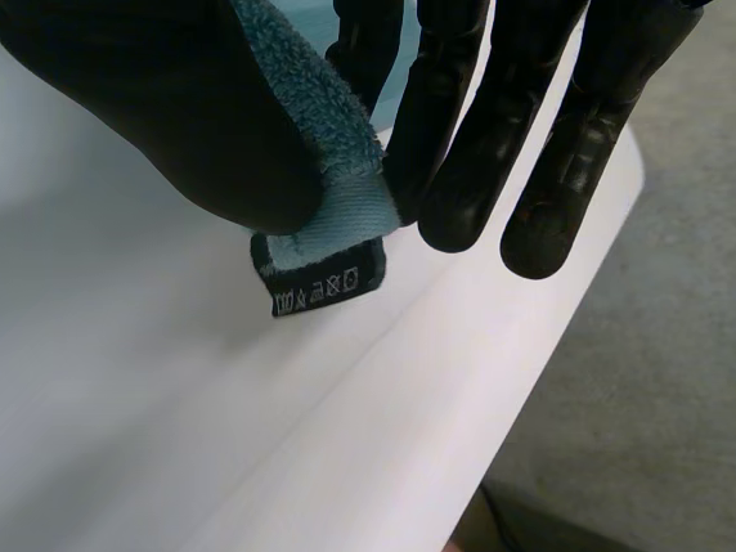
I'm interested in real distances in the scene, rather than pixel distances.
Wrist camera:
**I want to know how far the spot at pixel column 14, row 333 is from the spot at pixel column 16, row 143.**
roughly 6.8 centimeters

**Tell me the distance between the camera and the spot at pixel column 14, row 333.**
17.7 centimeters, roughly.

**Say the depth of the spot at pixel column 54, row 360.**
I'd estimate 18.4 centimeters.

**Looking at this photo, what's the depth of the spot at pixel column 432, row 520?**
Roughly 30.7 centimeters from the viewpoint.

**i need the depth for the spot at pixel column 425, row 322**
Roughly 32.4 centimeters from the viewpoint.

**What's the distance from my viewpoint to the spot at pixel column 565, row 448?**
Depth: 108.0 centimeters.

